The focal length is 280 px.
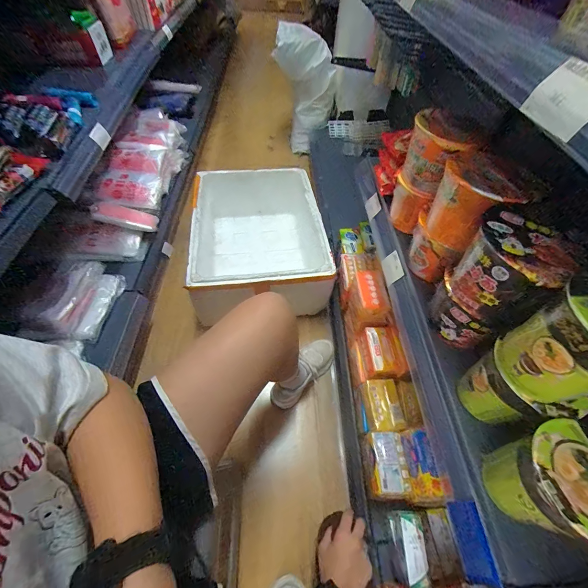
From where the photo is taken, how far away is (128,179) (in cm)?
102.3

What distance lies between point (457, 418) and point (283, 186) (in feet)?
3.495

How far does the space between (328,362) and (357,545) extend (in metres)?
0.486

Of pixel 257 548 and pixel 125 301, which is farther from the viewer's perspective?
pixel 125 301

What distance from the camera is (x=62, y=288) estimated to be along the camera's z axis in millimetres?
794

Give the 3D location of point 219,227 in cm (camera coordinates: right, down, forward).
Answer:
(-33.2, -29.6, 124.6)

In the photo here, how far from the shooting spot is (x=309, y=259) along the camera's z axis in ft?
3.967

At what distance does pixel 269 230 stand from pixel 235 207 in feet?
0.589

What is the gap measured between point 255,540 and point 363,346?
547mm

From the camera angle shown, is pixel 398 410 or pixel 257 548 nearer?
pixel 398 410

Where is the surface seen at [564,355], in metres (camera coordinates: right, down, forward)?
(0.243, 0.055, 0.252)

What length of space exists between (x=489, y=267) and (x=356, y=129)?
1.597 metres

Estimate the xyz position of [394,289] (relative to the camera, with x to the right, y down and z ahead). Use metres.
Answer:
(0.206, -0.008, 0.579)

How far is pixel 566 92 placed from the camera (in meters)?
0.233

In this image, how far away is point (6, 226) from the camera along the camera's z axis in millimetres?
538

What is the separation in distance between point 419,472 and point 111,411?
1.671ft

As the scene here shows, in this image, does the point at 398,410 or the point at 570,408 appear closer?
the point at 570,408

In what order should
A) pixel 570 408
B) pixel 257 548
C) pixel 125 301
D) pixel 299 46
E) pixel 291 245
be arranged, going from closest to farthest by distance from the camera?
1. pixel 570 408
2. pixel 257 548
3. pixel 125 301
4. pixel 291 245
5. pixel 299 46

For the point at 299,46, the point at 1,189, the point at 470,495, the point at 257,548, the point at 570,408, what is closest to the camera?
the point at 570,408

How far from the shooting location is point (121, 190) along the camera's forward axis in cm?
99.2

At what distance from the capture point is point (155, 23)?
1.653 metres

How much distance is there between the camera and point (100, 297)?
2.757 feet

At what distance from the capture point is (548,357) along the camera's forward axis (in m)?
0.266
